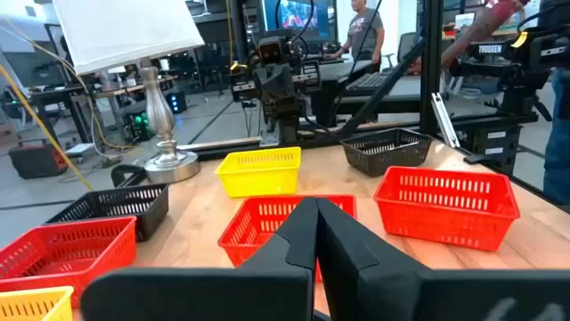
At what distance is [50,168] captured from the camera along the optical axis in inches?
126.38

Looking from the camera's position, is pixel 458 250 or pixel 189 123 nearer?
pixel 458 250

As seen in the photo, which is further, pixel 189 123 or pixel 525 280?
pixel 189 123

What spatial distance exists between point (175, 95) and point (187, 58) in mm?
836

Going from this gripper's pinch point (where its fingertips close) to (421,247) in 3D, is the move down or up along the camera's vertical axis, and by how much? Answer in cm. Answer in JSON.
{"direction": "down", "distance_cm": 8.3}

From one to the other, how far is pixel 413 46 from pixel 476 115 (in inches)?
10.94

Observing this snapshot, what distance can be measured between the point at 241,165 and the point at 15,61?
12.889 ft

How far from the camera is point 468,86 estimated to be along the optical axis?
323.2 centimetres

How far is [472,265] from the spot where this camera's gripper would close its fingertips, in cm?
29.3

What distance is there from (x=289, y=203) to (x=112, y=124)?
420.5 cm

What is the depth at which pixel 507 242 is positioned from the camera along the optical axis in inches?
13.29

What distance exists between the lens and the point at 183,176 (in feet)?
2.128

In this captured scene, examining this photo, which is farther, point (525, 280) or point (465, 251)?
point (465, 251)

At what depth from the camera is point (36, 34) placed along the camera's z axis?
3326mm

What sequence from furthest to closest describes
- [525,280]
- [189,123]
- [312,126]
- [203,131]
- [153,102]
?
1. [189,123]
2. [203,131]
3. [312,126]
4. [153,102]
5. [525,280]

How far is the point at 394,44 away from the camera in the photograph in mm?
5084

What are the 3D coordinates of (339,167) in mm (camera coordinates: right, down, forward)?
(111, 8, 615)

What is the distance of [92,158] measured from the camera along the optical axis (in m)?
3.619

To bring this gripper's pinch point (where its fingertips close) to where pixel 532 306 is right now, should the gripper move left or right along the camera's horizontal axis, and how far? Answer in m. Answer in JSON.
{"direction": "right", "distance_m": 0.020}

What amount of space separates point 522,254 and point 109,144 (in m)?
4.031

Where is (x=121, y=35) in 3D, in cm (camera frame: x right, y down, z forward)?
(-28.4, -21.9, 48.9)

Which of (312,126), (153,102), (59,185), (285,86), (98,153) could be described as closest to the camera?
(285,86)

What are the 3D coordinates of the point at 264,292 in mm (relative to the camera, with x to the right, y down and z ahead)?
(-3, 16, 35)

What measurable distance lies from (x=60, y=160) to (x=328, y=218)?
4124 mm

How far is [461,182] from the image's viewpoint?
0.401m

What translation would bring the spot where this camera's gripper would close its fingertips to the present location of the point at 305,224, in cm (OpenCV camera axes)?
(-0.5, -0.2, -2.8)

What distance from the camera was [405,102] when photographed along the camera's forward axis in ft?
2.988
